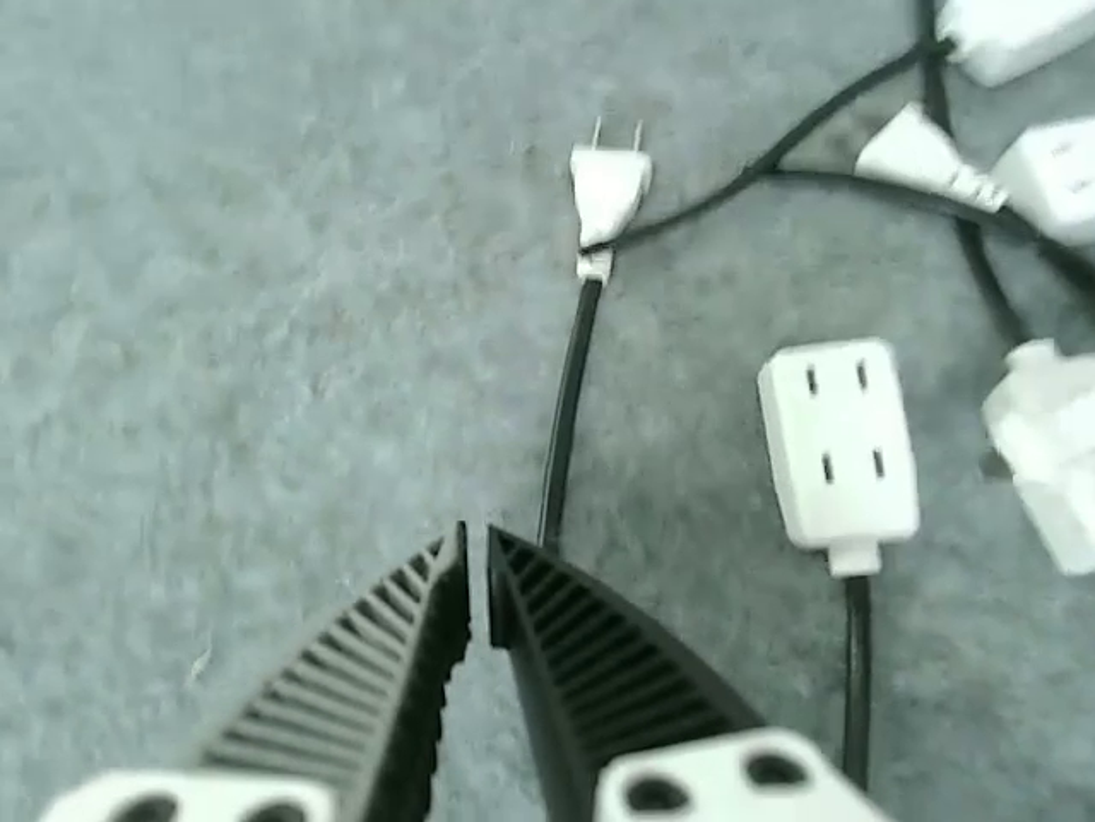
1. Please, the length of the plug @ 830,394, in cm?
6
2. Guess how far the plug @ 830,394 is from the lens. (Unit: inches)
7
